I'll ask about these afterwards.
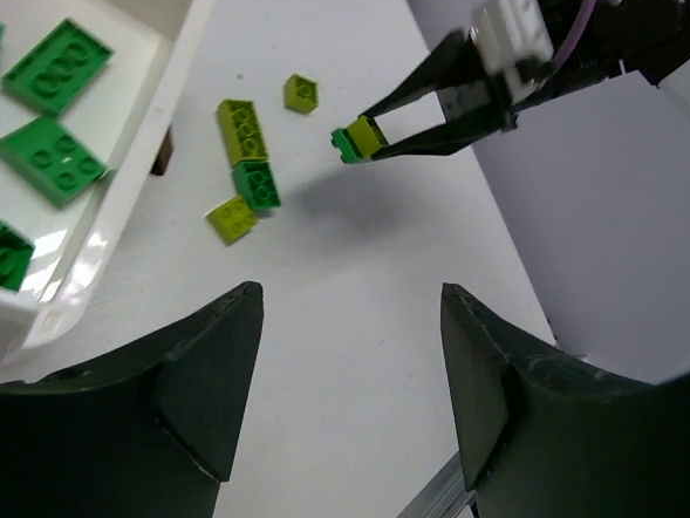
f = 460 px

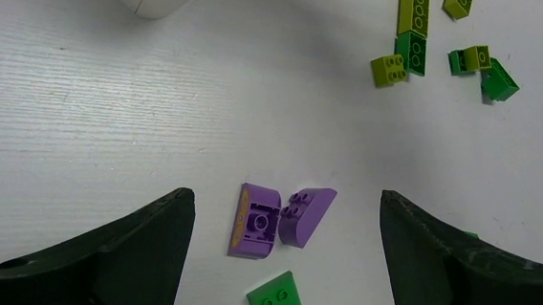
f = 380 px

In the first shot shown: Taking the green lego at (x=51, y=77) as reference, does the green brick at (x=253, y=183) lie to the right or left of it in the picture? Right
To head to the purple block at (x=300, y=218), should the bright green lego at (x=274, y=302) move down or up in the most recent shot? Up
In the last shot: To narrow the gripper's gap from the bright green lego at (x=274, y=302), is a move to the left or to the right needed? Left
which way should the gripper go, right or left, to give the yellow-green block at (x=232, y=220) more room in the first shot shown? Right
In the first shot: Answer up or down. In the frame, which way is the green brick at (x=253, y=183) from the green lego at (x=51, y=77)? Down
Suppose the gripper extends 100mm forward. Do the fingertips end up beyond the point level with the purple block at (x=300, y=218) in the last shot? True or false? True
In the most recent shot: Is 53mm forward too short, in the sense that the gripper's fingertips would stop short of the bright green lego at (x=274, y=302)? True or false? False
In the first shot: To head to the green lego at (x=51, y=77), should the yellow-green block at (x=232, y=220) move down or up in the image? Up
